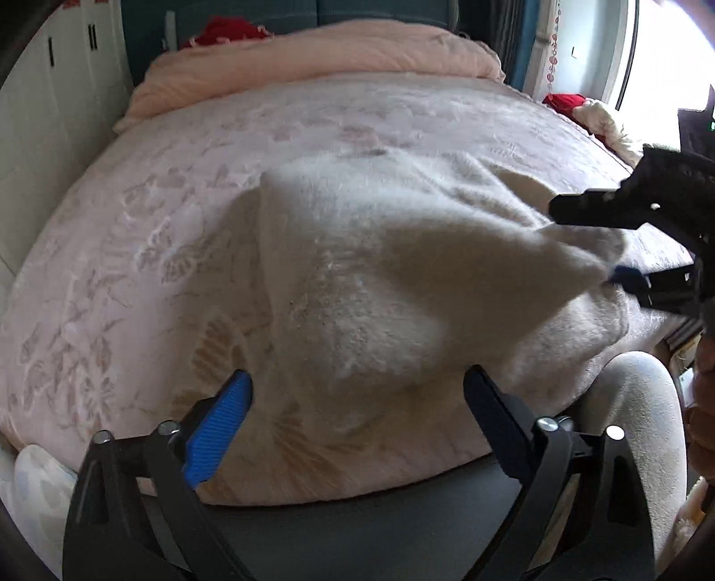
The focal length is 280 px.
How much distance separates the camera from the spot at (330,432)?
14.0cm
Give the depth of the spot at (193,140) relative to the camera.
40.3cm
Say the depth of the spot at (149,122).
56.8cm
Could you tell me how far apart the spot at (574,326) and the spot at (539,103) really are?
125.9cm
